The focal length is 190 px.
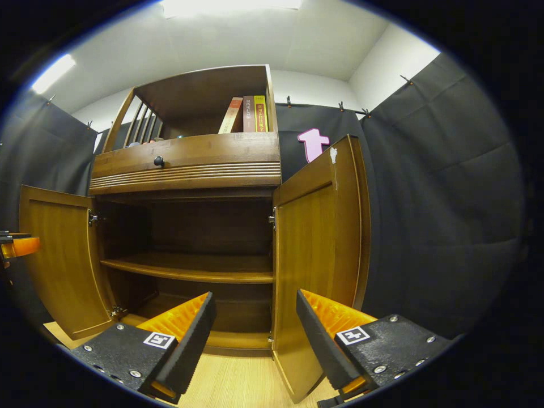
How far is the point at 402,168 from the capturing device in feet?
2.680

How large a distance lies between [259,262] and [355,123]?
1205 mm

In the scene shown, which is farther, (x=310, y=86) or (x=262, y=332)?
(x=310, y=86)

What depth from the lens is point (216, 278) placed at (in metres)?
0.391

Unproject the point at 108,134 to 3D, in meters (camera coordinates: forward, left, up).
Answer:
(0.409, 0.576, 0.298)

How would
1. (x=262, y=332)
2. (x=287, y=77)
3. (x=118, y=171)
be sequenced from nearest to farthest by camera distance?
(x=118, y=171), (x=262, y=332), (x=287, y=77)

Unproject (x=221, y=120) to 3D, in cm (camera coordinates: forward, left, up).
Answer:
(87.3, 26.2, 51.9)

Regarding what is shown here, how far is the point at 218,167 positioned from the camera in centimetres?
39.0

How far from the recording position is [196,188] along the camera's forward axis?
14.88 inches

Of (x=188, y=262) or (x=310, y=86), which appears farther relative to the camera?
(x=310, y=86)

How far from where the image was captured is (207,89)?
65.8cm

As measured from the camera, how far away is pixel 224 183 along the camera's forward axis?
0.383 m

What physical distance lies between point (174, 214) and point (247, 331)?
669 millimetres

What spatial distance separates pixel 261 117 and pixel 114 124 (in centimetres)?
57.5

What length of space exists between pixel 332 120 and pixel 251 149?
3.197ft

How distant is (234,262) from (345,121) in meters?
1.218

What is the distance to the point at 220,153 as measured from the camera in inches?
15.66

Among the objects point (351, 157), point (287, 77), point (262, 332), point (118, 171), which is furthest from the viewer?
point (287, 77)

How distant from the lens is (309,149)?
0.985 m

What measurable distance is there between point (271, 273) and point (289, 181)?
0.292 m

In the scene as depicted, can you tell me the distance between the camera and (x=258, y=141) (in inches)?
16.34

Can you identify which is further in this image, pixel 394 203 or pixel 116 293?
pixel 394 203

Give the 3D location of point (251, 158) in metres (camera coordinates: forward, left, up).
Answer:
(0.402, 0.044, 0.118)
